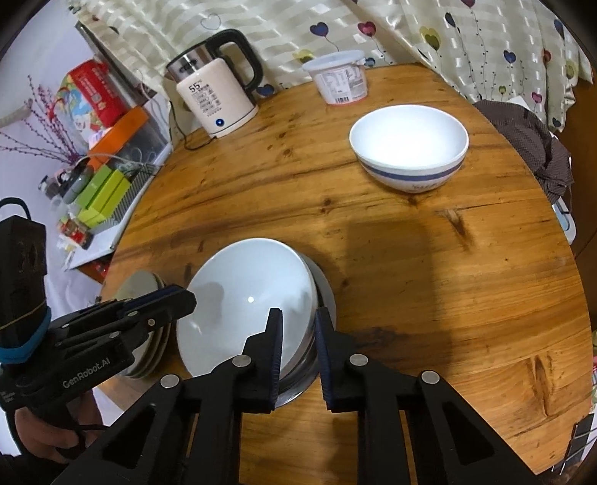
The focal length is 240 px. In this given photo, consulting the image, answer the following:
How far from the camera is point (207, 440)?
0.127 ft

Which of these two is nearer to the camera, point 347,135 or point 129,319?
point 129,319

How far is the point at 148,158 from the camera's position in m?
0.678

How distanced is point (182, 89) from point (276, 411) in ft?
1.940

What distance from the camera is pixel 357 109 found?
0.348 m

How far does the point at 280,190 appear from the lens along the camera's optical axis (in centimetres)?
29.4

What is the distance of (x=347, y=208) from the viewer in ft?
0.771

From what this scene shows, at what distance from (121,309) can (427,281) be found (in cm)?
24.2

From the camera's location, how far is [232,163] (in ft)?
1.284

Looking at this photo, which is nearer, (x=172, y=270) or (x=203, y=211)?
(x=172, y=270)

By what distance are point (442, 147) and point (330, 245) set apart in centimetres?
15.2

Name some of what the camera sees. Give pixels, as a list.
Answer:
- steel bowl [323, 296]

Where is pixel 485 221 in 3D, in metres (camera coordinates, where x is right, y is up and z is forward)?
(0.172, 0.022, 0.165)

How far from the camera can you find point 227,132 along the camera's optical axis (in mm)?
494

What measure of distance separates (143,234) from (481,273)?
527 mm

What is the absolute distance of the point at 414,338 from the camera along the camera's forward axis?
0.475ft

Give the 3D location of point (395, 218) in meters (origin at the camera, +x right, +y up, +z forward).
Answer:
(0.091, 0.024, 0.207)

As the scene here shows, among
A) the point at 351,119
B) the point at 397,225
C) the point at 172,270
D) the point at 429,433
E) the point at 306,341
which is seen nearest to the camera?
the point at 429,433
